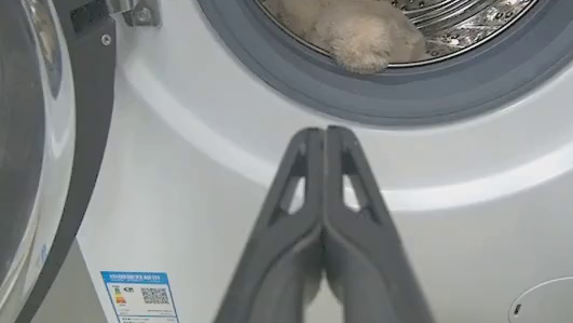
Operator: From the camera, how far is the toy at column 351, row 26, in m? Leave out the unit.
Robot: 0.467
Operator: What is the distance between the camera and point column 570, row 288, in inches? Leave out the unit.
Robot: 20.9
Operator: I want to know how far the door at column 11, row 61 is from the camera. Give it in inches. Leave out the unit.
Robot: 9.7
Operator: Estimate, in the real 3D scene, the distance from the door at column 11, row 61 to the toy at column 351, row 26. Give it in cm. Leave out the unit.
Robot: 29.6
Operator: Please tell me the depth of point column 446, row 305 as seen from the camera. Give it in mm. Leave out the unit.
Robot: 559
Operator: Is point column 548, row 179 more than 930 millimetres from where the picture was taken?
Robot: No.
